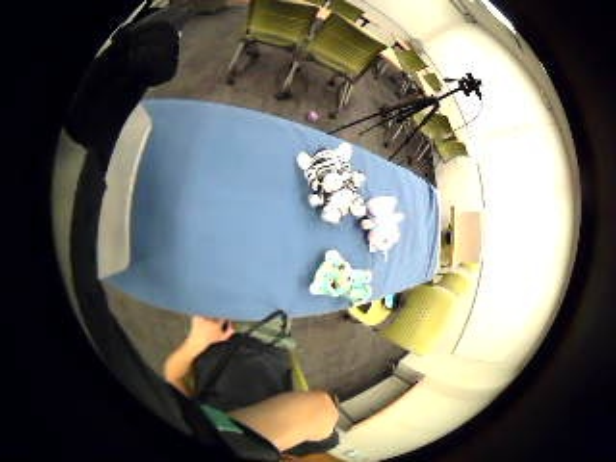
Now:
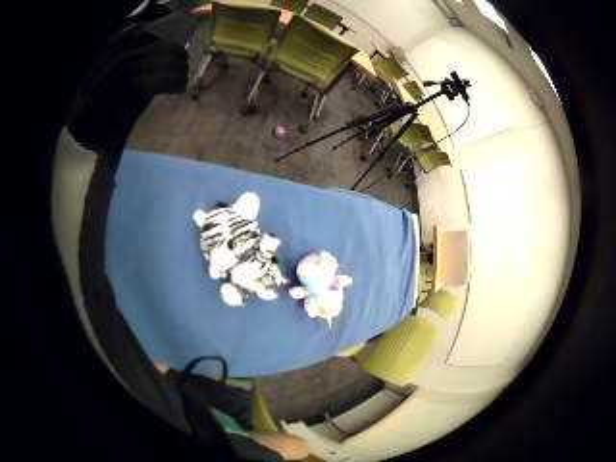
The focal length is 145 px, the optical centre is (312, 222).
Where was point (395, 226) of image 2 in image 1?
[424, 196]
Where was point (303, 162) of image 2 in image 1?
hidden
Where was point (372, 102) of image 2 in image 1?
[393, 92]
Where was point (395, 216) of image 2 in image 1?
[424, 189]
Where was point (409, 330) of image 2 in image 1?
[428, 299]
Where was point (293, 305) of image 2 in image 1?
[360, 237]
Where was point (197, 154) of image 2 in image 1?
hidden
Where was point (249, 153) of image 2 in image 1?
hidden
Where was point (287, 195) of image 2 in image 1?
[356, 156]
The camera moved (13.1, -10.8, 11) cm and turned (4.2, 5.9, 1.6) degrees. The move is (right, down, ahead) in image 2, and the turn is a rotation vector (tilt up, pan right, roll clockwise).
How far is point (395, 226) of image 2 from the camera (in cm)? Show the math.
In image 1: (424, 196)
Lens distortion: too large to triangulate
Depth by eye ≈ 50.4 cm
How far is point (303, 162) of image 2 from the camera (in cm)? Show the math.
In image 1: hidden, so can't triangulate
Depth by eye ≈ 117.9 cm
